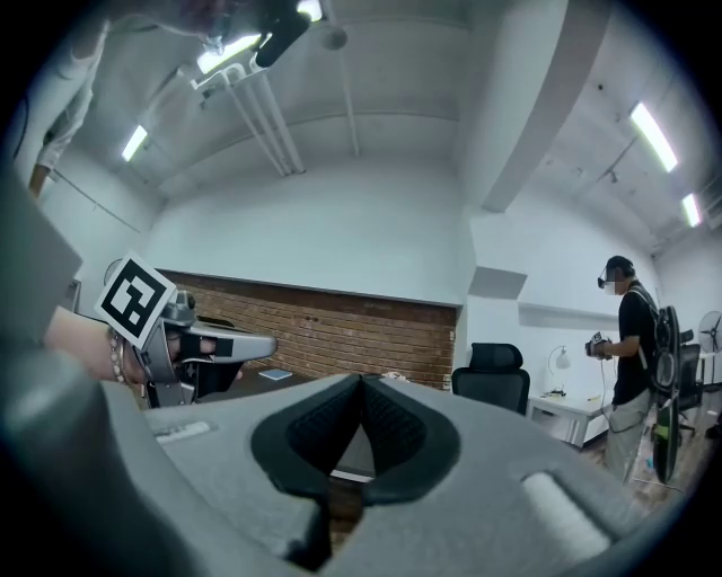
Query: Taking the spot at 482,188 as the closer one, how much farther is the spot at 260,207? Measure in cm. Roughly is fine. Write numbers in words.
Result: Fifty-seven centimetres.
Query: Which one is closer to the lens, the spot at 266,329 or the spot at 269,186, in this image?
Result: The spot at 266,329.
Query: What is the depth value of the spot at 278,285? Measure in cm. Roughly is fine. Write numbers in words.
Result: One hundred thirty-three centimetres.
